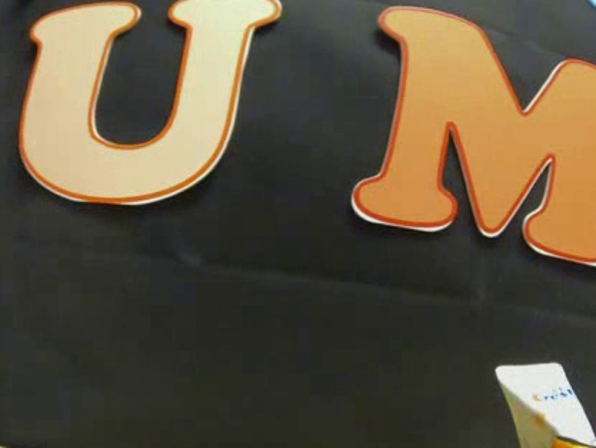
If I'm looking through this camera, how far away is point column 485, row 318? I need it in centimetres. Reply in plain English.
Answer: Seen from the camera, point column 485, row 318 lies at a depth of 53.9 cm.
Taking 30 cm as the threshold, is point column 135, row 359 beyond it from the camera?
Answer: yes
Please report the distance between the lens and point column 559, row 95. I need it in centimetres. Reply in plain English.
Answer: The distance from the camera to point column 559, row 95 comes out to 55.7 cm.
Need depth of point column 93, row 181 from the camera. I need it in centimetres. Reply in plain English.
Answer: The distance between the lens and point column 93, row 181 is 52.4 cm.
